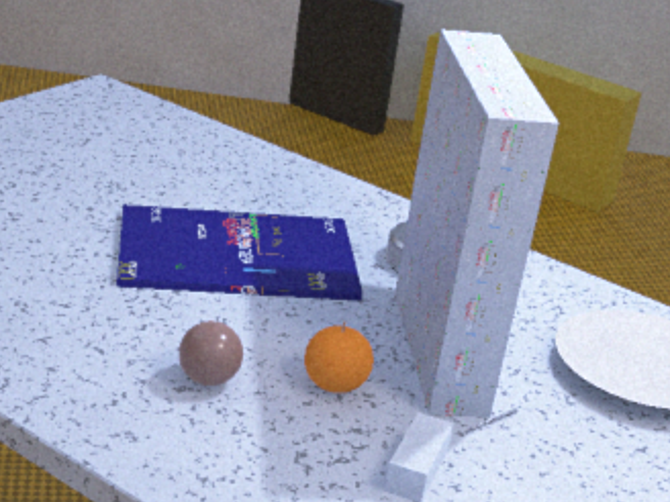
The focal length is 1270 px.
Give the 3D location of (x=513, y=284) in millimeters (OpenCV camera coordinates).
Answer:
(147, 28, 1053)

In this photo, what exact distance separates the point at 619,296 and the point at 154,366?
1.710ft

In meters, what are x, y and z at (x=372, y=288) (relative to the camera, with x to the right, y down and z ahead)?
(0.039, 0.039, 1.300)

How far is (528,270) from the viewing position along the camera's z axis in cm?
138.2

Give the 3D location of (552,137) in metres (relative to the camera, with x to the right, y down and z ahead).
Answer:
(0.168, -0.087, 0.995)

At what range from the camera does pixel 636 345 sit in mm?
1254

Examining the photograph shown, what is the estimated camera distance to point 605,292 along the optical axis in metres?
1.36

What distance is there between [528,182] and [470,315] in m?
0.12

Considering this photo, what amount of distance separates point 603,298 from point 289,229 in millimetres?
342

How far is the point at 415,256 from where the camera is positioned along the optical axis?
3.955 feet

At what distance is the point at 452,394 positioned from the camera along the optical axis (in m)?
1.10

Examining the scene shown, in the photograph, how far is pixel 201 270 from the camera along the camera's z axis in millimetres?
1267

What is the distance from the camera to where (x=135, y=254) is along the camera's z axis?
1.28 m

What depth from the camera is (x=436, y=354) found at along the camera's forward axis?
43.09 inches

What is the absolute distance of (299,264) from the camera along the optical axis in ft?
4.28
